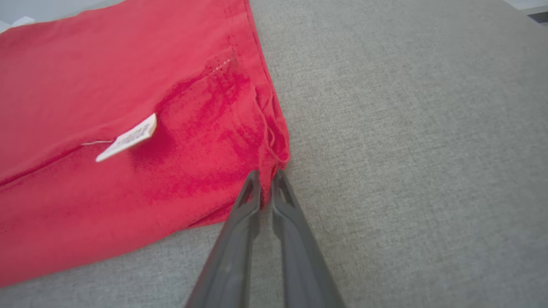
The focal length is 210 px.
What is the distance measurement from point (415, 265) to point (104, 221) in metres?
0.151

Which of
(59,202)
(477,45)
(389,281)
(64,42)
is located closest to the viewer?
(389,281)

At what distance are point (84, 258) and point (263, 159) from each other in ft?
0.339

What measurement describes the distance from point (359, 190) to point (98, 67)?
0.684 ft

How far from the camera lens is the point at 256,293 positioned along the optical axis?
90 millimetres

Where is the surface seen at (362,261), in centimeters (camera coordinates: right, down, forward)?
(3.7, 4.6, 8.9)

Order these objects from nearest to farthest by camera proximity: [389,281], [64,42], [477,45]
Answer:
[389,281]
[477,45]
[64,42]

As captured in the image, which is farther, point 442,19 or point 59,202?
point 442,19

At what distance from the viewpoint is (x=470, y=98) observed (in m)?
0.118

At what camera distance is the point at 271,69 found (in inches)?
5.52

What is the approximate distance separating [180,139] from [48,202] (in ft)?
0.265

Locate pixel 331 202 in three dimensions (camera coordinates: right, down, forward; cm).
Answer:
(2.7, 2.3, 10.0)

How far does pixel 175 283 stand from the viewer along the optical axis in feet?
0.314

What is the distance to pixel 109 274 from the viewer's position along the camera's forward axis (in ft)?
0.328

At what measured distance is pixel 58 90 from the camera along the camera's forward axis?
0.154m

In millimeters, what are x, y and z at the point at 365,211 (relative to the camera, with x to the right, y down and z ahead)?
(42, 26, 97)

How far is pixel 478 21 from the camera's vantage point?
15.0 centimetres

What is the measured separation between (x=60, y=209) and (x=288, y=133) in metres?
0.132

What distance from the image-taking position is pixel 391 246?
0.297ft

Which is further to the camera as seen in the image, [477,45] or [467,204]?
[477,45]

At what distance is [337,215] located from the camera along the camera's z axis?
97 mm

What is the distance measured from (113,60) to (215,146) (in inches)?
5.00

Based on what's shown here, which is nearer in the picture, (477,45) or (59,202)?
(59,202)
